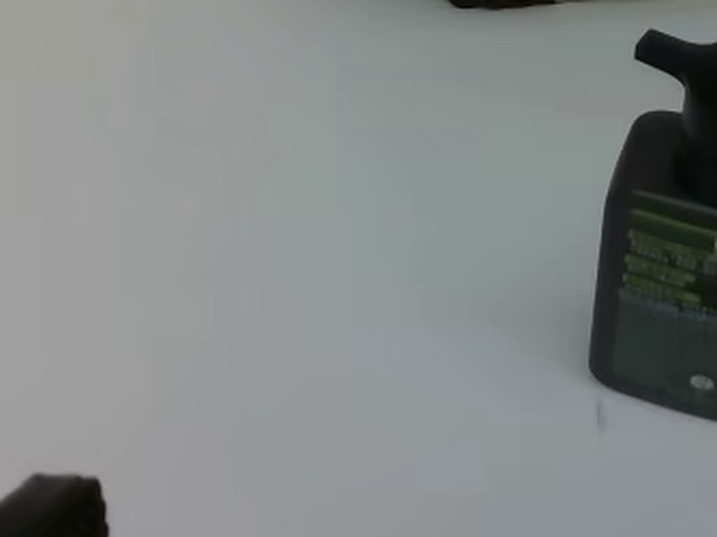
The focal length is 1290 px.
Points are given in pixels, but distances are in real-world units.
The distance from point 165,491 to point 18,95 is 19 centimetres.
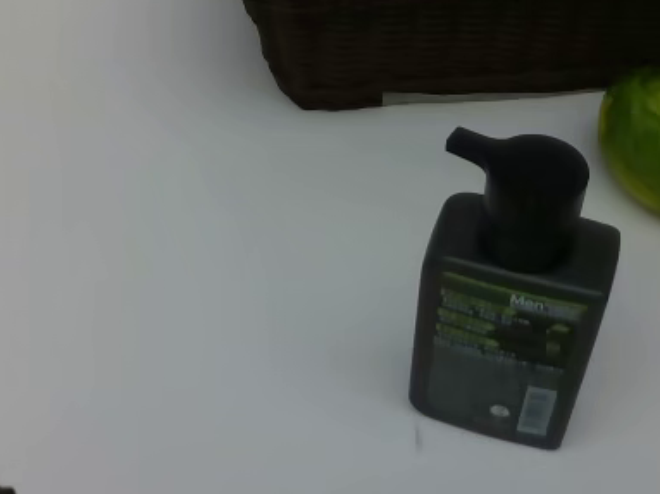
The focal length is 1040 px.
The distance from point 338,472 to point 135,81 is 25 centimetres.
